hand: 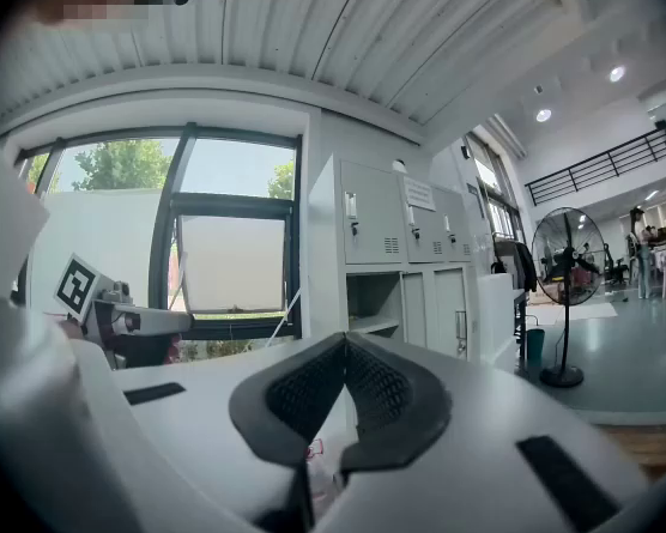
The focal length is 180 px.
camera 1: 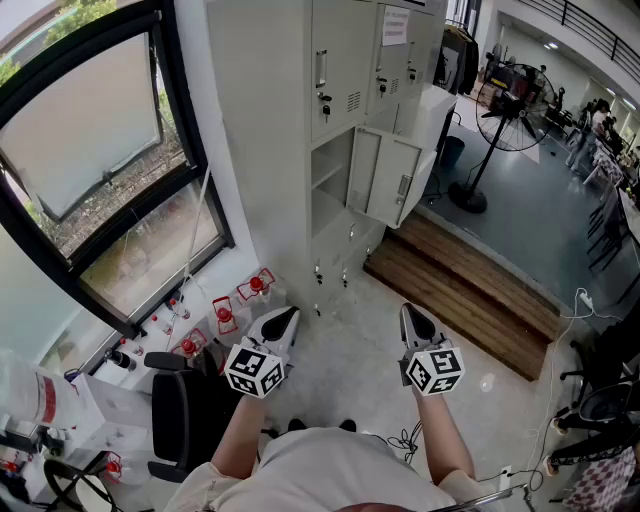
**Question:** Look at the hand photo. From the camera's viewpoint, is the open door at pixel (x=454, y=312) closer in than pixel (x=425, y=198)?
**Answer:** yes

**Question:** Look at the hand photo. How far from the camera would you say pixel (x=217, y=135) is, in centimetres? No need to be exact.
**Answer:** 116 centimeters

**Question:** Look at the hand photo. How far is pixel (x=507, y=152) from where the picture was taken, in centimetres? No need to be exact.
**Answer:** 338 centimeters

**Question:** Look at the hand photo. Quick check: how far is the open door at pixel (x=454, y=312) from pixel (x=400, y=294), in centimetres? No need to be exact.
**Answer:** 24 centimeters

